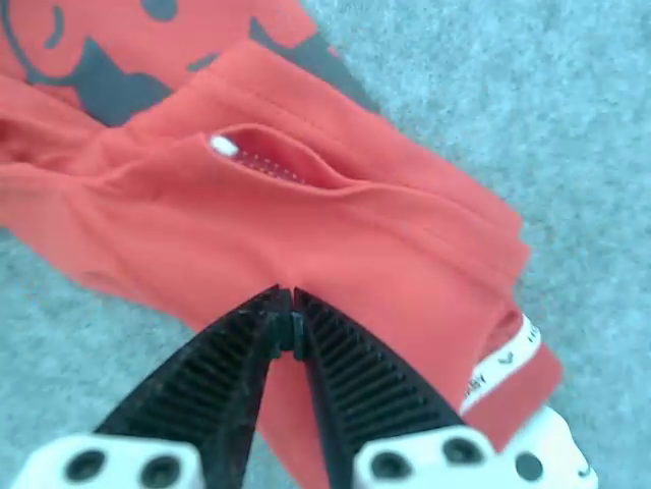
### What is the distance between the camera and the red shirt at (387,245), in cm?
14.6

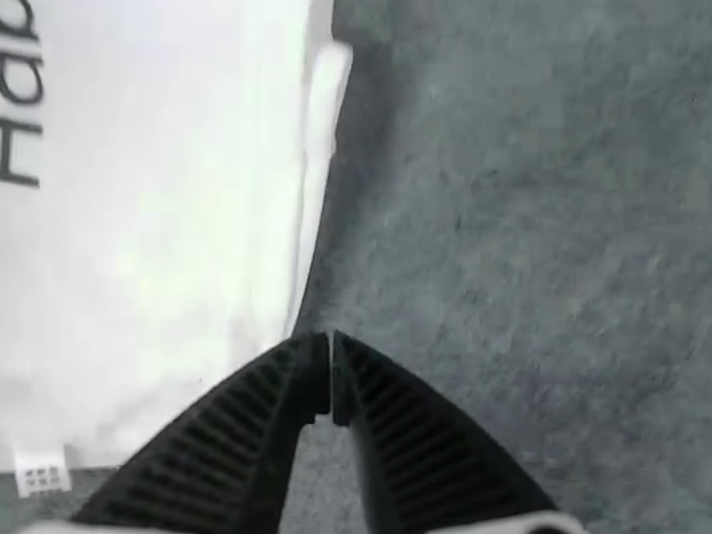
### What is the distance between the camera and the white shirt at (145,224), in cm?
17.4

